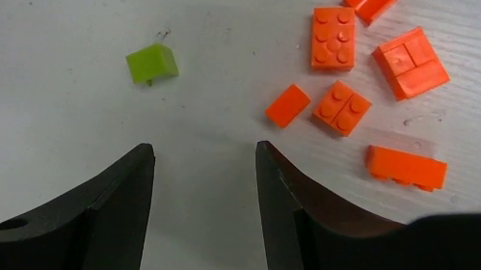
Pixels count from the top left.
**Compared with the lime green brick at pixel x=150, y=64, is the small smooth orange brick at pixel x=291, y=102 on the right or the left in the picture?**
right

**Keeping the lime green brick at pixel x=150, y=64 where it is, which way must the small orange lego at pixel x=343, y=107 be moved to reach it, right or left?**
left

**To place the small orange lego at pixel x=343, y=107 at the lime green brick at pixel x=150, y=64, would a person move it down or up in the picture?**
up

